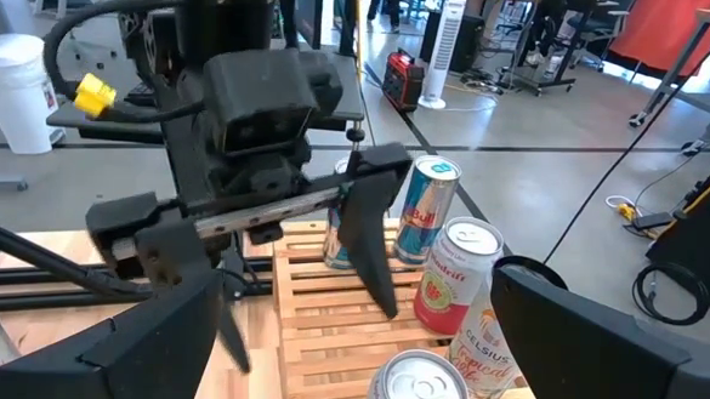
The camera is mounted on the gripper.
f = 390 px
1. Would panning the wrist camera slightly left bring the red can located at (466, 249) nearer the image centre?
[1] no [2] yes
1
2. Would a small rightward step of the gripper, as seen by the wrist camera, shrink its side-to-side gap to the blue can located at (437, 171)?
[1] no [2] yes
2
